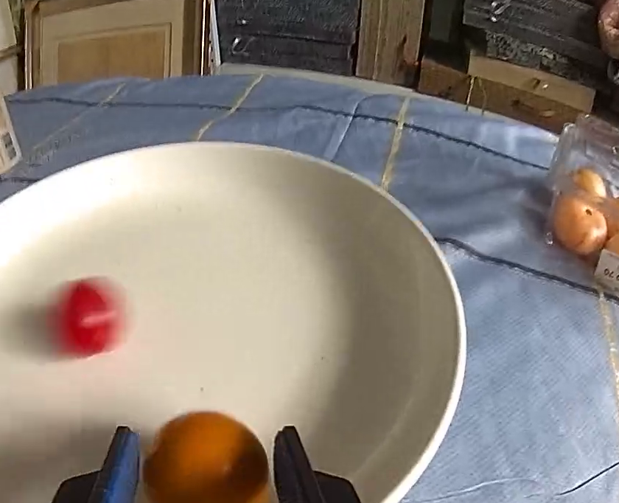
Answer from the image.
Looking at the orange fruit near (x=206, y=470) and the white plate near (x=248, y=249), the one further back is the white plate.
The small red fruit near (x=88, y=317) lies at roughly 16 centimeters from the camera.
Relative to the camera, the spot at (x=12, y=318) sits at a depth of 19 centimeters.
